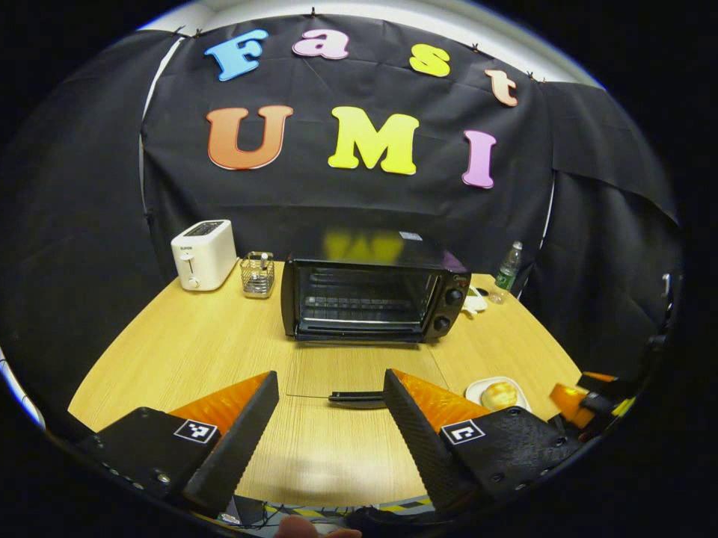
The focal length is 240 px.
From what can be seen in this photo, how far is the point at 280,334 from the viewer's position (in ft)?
1.366

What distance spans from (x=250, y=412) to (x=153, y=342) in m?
0.417

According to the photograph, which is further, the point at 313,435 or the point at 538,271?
the point at 538,271

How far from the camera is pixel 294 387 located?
1.019 feet

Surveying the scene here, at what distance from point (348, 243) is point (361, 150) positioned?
0.508 meters

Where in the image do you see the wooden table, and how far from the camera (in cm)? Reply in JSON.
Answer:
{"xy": [197, 350], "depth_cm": 33.0}

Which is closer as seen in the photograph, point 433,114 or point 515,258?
point 515,258

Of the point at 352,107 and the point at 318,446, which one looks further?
the point at 352,107

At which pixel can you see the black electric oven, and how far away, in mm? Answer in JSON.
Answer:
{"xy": [369, 299], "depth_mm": 474}

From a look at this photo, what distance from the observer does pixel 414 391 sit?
4.45 inches

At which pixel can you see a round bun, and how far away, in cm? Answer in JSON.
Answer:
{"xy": [499, 394], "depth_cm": 27.0}

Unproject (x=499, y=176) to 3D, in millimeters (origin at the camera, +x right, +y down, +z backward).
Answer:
(574, -422, -778)

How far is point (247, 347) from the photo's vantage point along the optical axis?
1.209 ft

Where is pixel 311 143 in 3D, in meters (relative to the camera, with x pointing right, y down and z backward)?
(-0.147, -0.474, -0.682)

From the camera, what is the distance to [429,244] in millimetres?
473

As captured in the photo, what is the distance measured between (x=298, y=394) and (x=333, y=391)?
0.054m

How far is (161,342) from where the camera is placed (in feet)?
1.039

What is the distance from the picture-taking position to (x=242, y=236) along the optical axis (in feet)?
2.407

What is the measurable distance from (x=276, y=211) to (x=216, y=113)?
18.93 inches

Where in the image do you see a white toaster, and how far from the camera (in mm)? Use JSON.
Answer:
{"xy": [203, 253], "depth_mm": 452}

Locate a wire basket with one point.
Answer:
(257, 275)

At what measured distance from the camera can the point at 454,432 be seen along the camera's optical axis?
0.066 metres
